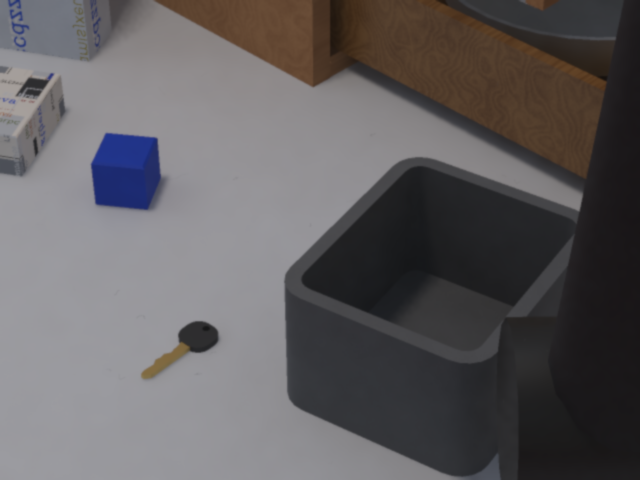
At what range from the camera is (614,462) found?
60.5cm

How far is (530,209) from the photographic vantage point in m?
0.82

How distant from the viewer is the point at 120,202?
93.1 cm

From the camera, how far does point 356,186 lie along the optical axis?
0.95 metres

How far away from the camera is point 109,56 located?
1.06 m

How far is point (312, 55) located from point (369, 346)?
0.31 m

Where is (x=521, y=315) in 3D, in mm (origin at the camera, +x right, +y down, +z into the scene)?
(91, 34, 752)

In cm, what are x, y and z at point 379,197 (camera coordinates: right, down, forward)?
(3.0, -2.1, 82.1)

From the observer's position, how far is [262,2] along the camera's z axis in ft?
3.37

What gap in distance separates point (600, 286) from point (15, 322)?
41.1 cm

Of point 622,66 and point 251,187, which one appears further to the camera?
point 251,187

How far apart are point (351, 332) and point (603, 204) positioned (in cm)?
26.6

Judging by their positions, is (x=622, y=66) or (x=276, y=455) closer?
(x=622, y=66)

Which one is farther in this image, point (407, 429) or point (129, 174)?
point (129, 174)

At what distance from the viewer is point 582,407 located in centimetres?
59.0

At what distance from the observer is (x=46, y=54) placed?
105.9 centimetres

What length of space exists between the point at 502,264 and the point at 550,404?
25.1 centimetres
